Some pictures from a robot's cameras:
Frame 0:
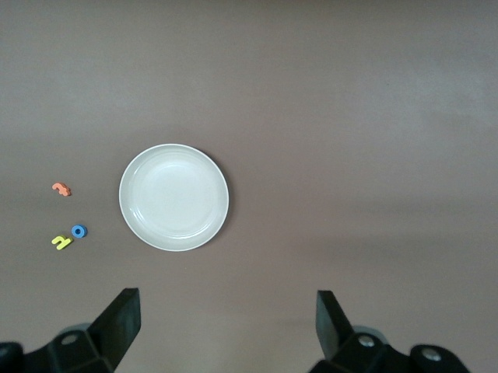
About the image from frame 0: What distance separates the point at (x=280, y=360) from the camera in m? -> ~0.62 m
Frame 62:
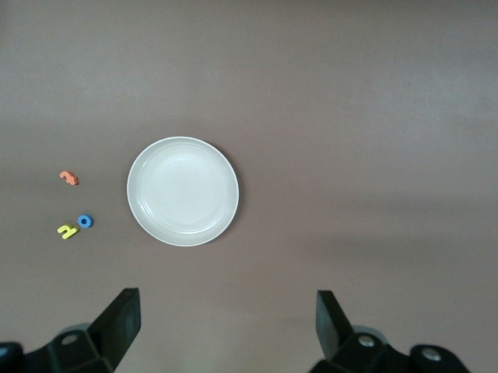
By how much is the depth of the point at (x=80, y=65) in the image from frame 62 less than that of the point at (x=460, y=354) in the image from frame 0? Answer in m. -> 0.09 m
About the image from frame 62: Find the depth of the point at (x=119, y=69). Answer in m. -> ~0.52 m
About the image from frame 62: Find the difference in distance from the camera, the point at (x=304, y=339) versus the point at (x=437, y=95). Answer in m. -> ~0.10 m
